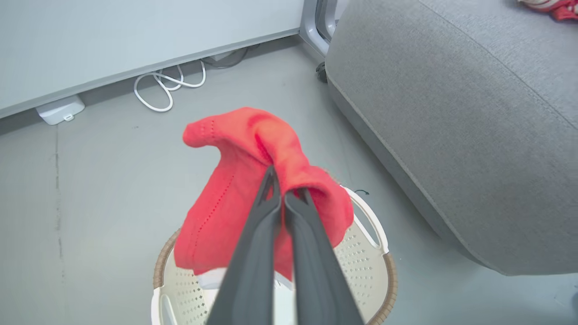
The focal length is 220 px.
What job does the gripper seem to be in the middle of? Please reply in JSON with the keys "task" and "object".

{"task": "moving cloth into or out of a basket", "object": "red cloth"}

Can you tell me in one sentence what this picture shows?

A dark two-fingered gripper holds a bright red piece of cloth above a pale basket on a grey floor, with a grey upholstered piece of furniture to the right and a white cable on the floor.

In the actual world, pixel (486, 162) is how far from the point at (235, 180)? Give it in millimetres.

342

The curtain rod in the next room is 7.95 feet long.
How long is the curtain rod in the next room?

7.95 feet

